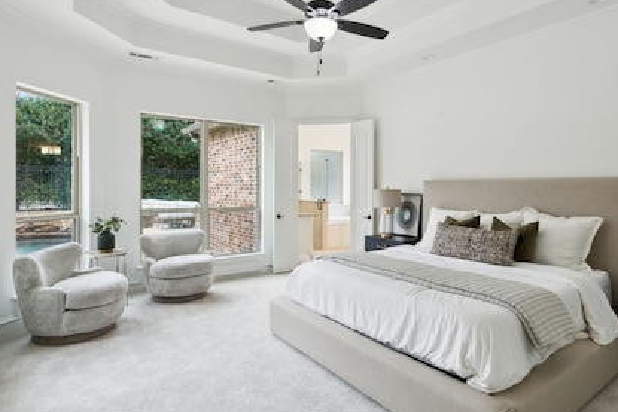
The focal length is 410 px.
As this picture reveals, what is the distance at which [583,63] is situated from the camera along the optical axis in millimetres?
3442

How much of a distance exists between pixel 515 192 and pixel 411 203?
4.72 ft

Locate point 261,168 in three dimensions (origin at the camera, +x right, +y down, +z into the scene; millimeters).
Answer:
(-690, -568, 6197)

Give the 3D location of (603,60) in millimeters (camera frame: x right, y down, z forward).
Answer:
(2550, -1258, 3305)

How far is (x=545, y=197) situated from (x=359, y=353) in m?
2.36

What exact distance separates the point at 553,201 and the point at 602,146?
614 millimetres

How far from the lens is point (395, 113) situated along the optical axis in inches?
211

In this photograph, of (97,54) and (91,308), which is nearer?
(91,308)

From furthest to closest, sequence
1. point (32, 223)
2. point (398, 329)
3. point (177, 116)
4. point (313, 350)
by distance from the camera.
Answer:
point (177, 116) → point (32, 223) → point (313, 350) → point (398, 329)

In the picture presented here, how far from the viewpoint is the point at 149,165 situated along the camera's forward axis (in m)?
5.38

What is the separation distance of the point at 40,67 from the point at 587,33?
507cm

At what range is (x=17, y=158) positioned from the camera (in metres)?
4.14

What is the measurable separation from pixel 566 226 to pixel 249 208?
4218 millimetres

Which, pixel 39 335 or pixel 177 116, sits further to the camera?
pixel 177 116

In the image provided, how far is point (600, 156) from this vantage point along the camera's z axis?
11.1 feet

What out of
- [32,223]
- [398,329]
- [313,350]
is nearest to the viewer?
[398,329]

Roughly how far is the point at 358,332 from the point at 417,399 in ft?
2.21

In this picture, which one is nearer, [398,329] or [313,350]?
[398,329]

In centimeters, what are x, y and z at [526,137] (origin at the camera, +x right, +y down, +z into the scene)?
(218, -68, 390)

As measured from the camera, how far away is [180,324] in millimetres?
3959

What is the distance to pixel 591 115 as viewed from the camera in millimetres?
3411

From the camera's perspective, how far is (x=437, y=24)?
4066 millimetres

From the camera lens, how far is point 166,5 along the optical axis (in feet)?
12.9
